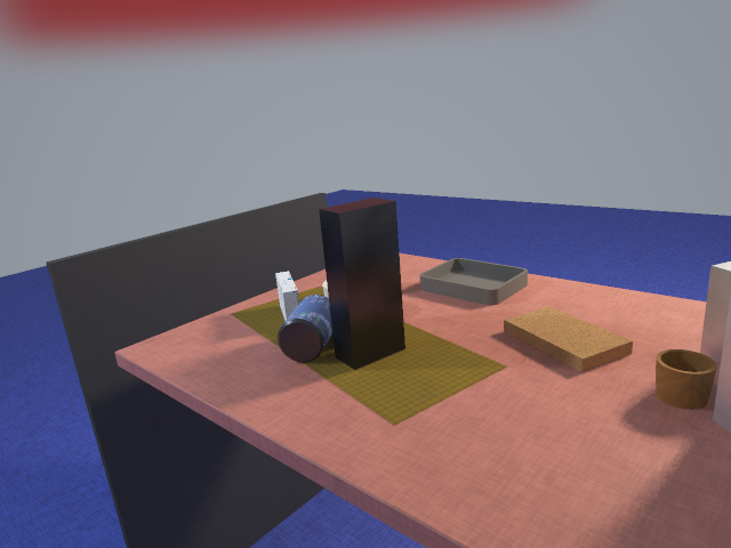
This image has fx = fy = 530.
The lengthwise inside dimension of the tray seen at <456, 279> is 17 centimeters.
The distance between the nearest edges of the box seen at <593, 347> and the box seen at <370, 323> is 17 centimeters.
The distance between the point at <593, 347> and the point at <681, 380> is 14 centimeters.
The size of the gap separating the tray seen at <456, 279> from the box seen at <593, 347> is 10 centimeters.
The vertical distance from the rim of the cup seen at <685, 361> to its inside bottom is 5 centimeters.
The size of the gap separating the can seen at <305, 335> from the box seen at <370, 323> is 1 centimeter.
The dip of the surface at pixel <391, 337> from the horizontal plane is 90°.
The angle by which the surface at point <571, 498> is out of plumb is 90°.
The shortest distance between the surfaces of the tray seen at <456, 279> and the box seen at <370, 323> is 21 centimeters.
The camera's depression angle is 18°.
